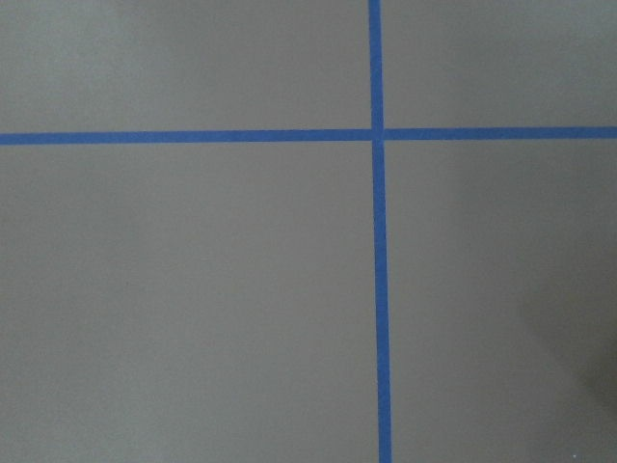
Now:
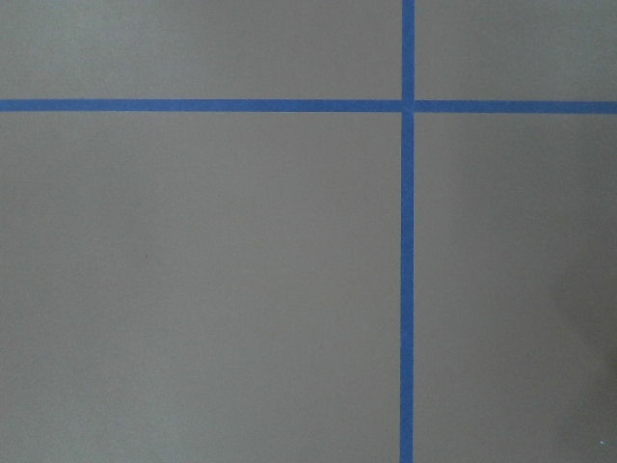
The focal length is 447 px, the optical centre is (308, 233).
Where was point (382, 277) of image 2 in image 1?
[357, 300]
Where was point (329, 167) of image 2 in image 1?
[303, 194]
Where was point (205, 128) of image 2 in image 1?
[182, 159]
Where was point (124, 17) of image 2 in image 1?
[101, 54]
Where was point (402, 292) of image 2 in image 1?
[377, 315]
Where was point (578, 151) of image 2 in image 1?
[542, 174]
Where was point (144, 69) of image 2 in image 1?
[121, 104]
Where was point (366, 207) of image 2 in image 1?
[340, 233]
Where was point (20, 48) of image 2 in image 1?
out of view
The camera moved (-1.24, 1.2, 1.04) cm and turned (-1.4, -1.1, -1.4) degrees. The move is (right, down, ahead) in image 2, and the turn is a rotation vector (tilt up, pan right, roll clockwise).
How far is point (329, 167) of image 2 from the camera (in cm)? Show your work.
Same point in image 1: (303, 194)
Lens distortion: small
Without the rotation = (303, 194) rotated by (1.4, 1.1, 1.4) degrees = (313, 183)
Disparity in x = 313 - 329 = -16 px
Pixels from centre = 313 - 308 = 5 px
Depth = (focal length · move right - pixels from centre · move ahead) / disparity = (447 · (-1.24) - 5 · 1.04) / (-16) = (-554.28 - 5.2) / (-16) = -559.48 / (-16) = 35.0 cm
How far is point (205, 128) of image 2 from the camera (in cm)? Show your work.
Same point in image 1: (182, 159)
Lens distortion: small
Without the rotation = (182, 159) rotated by (1.4, 1.1, 1.4) degrees = (193, 145)
Disparity in y = 145 - 128 = 17 px
Pixels from centre = 145 - 233 = -88 px
Depth = (focal length · move down - pixels from centre · move ahead) / disparity = (447 · 1.2 - (-88) · 1.04) / 17 = (536.4 - (-91.52)) / 17 = 627.92 / 17 = 36.9 cm
